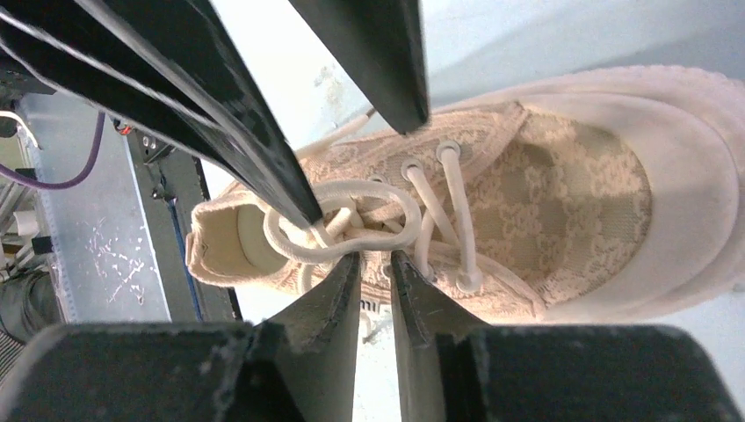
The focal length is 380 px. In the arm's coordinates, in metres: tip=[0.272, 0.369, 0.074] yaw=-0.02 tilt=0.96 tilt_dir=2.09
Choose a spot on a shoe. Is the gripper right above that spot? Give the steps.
Shoe: pixel (567, 176)
Where the gripper would land: (373, 256)
Error right in the picture: about 0.064 m
Error up in the picture: about 0.031 m
Picture right, in the arm's axes = (cos(yaw), sin(yaw)) = (cos(-0.02), sin(-0.02)) = (1.000, -0.020)
Picture up, in the arm's axes = (-sin(yaw), cos(yaw)) = (0.020, 1.000)
Move = error right * picture right + error up * picture up = 0.064 * (1.000, -0.020) + 0.031 * (0.020, 1.000) = (0.065, 0.030) m
Goal = tip + move = (0.272, 0.369) + (0.065, 0.030) = (0.337, 0.399) m
Length of the move = sqrt(0.065^2 + 0.030^2) = 0.072 m
Lined up (within 0.02 m)? 0.072 >= 0.02, so no
